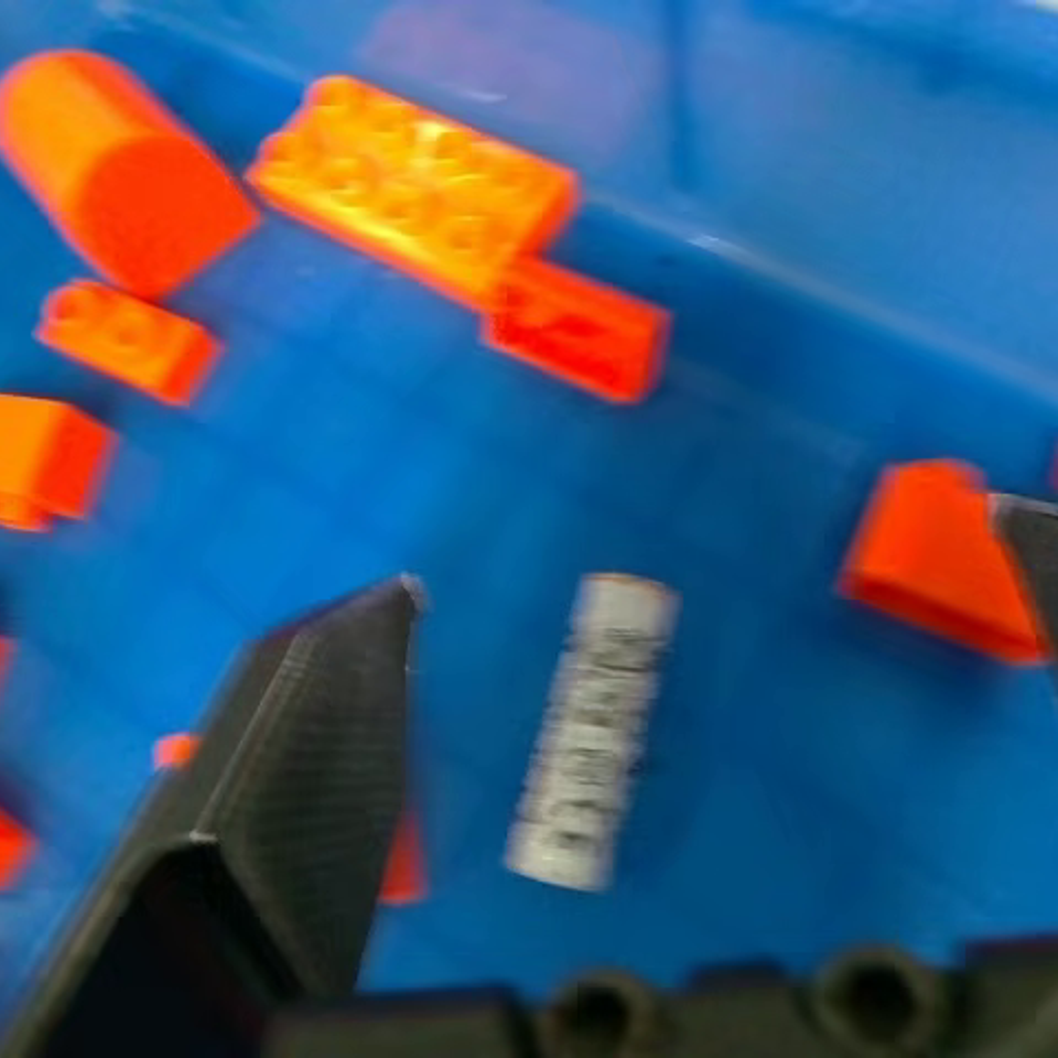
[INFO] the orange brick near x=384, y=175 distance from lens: 17.0 cm.
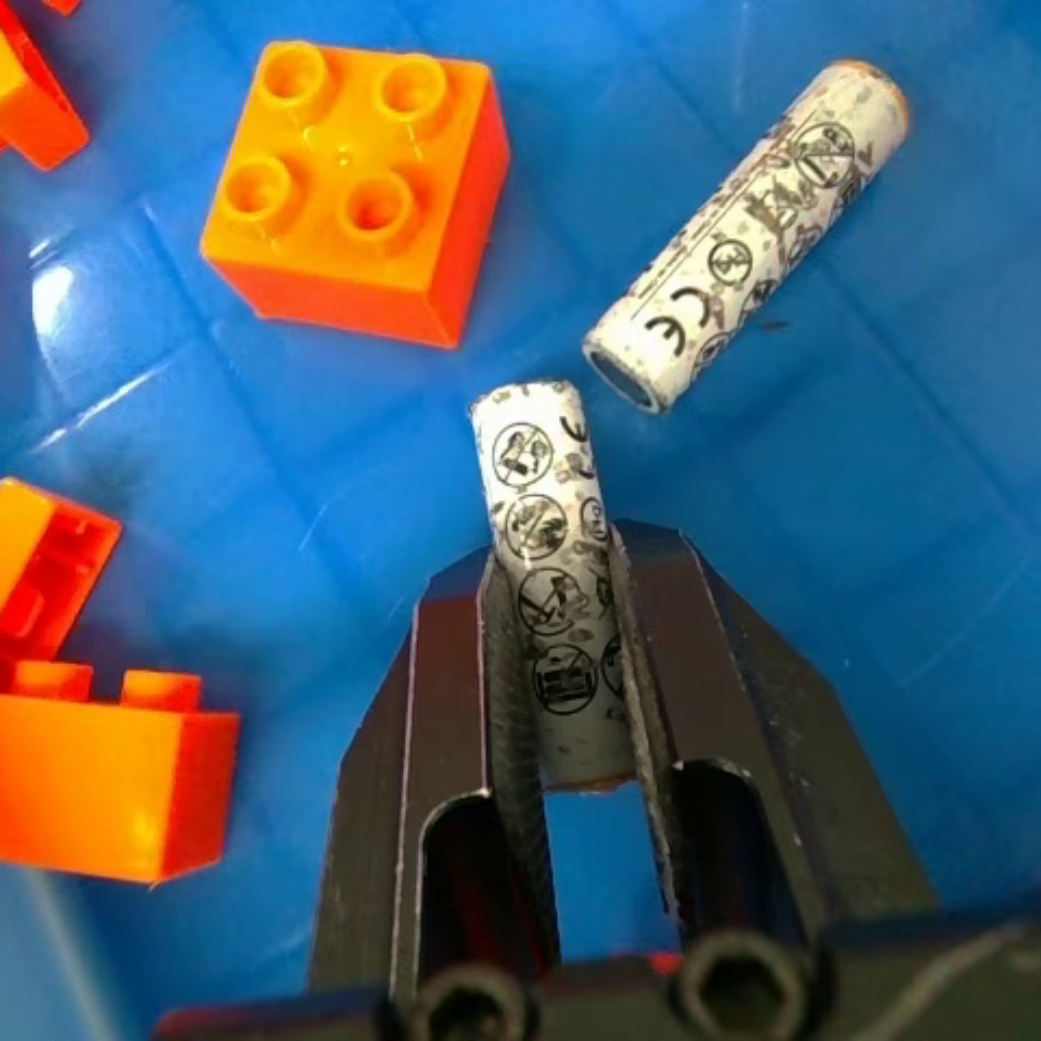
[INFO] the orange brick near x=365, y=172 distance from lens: 10.3 cm.
